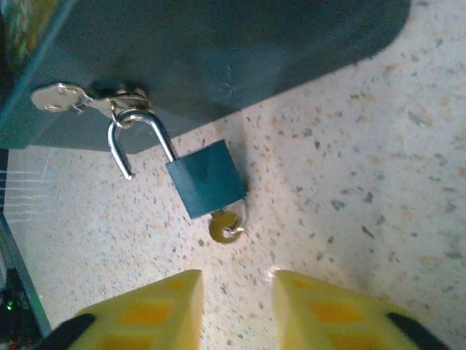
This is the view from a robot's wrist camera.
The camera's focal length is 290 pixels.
Q: Is it more than 0.66 in in a straight line from the gripper's fingertips to the padlock at (205, 188)? Return JSON.
A: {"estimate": true}
Q: The tin at (219, 51) stays where it is. Does the padlock at (205, 188) need to move up or down in the image to get there? Return JSON.
A: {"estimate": "up"}
Q: Does the key at (226, 225) lie farther from the camera than the tin at (219, 51), or closer to it? Return JSON.
A: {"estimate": "farther"}
Q: As the frame is displayed, does the tin at (219, 51) sit down or up from the key at (226, 225)? Return JSON.
A: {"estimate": "up"}
